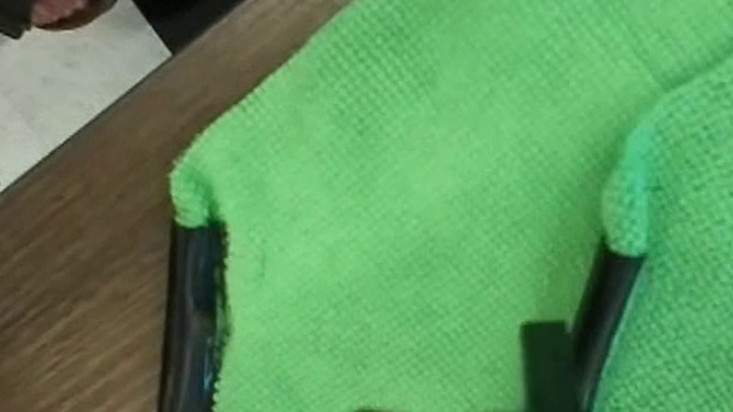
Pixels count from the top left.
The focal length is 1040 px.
The point at (x=94, y=81) is how far from the camera?
1: 1158 mm
2: 2240 mm
1
The point at (x=171, y=358) is how far from the camera?
1: 261 mm
2: 173 mm
3: 114 mm
1
The point at (x=645, y=16) is how far from the camera?
1: 208 mm
2: 124 mm
1
The point at (x=306, y=151) is how far from the camera?
1: 449 mm
2: 1550 mm
3: 242 mm
4: 834 mm
3
The point at (x=378, y=74) is how far from the camera?
1: 147 mm
2: 232 mm
2
The point at (x=394, y=355) is how far from the camera?
1: 131 mm
2: 244 mm
2
Distance from the point at (x=306, y=151) to the point at (x=171, y=358)?
1: 110 mm
2: 190 mm
3: 63 mm
3
